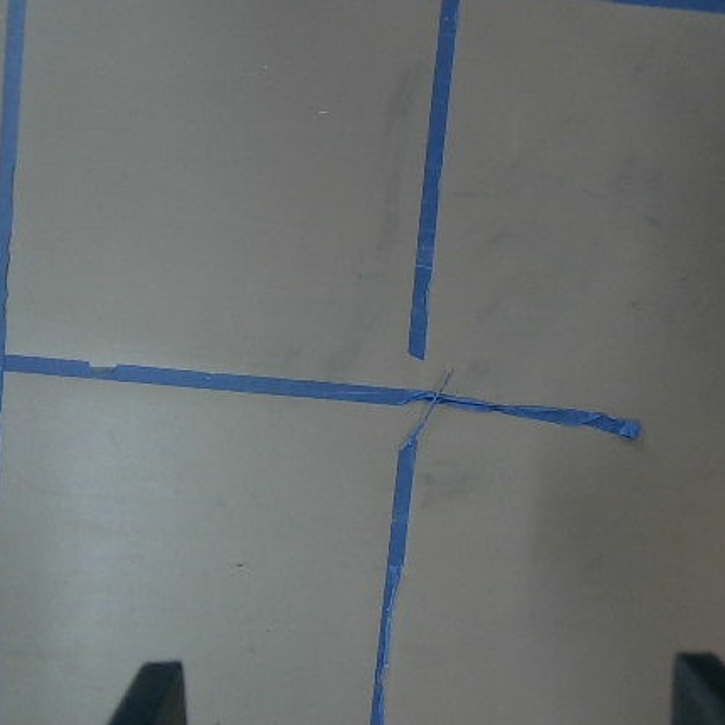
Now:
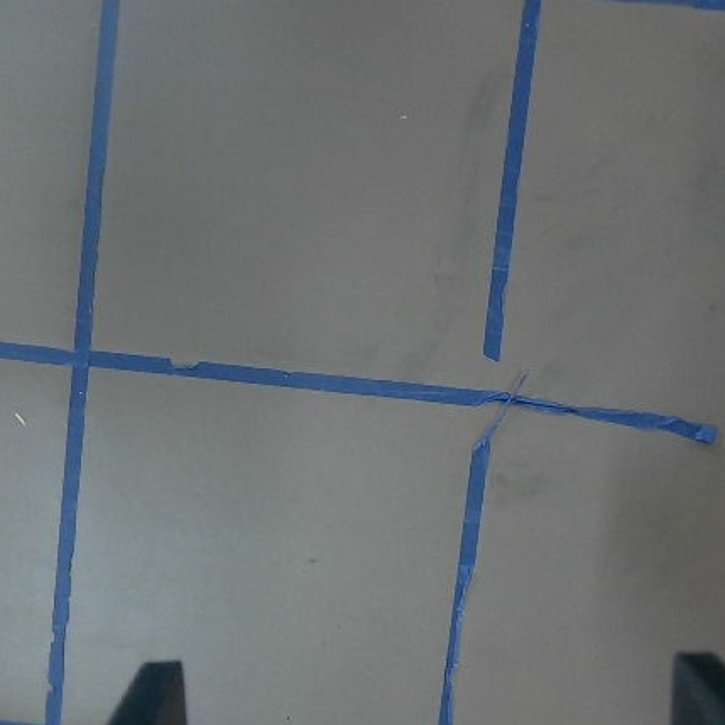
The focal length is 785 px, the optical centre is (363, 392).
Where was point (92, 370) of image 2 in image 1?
[7, 375]
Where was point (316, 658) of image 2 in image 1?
[245, 663]
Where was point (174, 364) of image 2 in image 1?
[93, 367]
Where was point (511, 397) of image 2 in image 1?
[436, 396]
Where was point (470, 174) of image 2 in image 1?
[391, 171]
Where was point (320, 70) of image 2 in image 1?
[236, 64]
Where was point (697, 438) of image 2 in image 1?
[621, 434]
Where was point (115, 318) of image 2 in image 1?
[30, 321]
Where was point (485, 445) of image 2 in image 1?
[412, 444]
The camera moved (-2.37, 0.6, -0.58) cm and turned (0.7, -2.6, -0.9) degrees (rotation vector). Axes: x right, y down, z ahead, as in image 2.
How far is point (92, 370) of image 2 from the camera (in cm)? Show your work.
Same point in image 1: (7, 375)
Lens distortion: small
With the camera's turn undone = (7, 375) rotated by (-0.7, 2.6, 0.9) degrees = (49, 380)
Shift in x = 49 - 92 = -43 px
Pixels from centre = 49 - 363 = -314 px
Depth = (focal length · move right - pixels from centre · move ahead) / shift = (785 · (-2.37) - (-314) · (-0.58)) / (-43) = (-1860.45 - 182.12) / (-43) = -2042.57 / (-43) = 47.5 cm
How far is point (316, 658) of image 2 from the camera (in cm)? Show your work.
Same point in image 1: (245, 663)
Lens distortion: small
With the camera's turn undone = (245, 663) rotated by (-0.7, 2.6, 0.9) degrees = (276, 671)
Shift in x = 276 - 316 = -40 px
Pixels from centre = 276 - 363 = -87 px
Depth = (focal length · move right - pixels from centre · move ahead) / shift = (785 · (-2.37) - (-87) · (-0.58)) / (-40) = (-1860.45 - 50.46) / (-40) = -1910.91 / (-40) = 47.8 cm
